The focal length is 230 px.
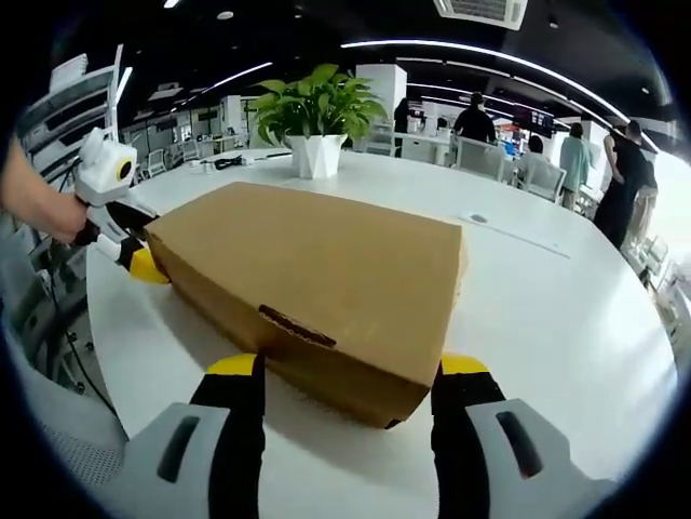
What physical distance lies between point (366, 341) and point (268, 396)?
0.376 ft

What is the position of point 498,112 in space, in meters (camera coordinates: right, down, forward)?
(3.960, -3.751, 4.064)

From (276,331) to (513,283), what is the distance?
309 mm

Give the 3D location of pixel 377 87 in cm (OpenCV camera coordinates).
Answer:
(73.0, -404.7, 430.5)

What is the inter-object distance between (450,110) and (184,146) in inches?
266.85

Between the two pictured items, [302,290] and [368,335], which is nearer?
[368,335]

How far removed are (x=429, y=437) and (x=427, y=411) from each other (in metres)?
0.022

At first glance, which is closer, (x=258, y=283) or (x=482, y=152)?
(x=258, y=283)

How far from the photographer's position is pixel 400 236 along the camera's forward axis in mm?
154

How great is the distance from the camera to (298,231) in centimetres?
15.9

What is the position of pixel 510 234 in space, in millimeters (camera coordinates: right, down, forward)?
(340, -47, 384)

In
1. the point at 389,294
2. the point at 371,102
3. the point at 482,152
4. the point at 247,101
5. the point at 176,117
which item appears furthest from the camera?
the point at 247,101

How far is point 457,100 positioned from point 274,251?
667.5cm

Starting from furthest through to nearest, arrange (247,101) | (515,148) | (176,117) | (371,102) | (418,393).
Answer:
(247,101) → (176,117) → (515,148) → (371,102) → (418,393)

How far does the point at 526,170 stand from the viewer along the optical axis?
1.756 meters

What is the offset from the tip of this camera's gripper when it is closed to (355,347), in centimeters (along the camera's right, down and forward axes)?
(-0.8, -1.9, -4.2)

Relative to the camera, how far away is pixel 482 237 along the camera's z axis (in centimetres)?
36.4

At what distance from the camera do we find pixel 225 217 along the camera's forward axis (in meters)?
0.183

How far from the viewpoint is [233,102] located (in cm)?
480.3

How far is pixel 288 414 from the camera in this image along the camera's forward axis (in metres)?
0.133

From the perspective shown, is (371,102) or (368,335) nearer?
(368,335)

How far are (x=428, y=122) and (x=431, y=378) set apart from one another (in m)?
5.798

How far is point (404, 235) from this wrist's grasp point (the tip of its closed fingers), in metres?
0.081

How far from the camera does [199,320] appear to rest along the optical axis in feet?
0.651

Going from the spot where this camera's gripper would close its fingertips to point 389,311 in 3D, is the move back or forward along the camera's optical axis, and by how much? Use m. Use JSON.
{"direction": "back", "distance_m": 0.027}

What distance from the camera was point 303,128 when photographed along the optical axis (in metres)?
0.498

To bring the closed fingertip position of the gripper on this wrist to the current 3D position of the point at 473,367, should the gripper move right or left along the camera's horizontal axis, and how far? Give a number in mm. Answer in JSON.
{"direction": "right", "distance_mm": 46}
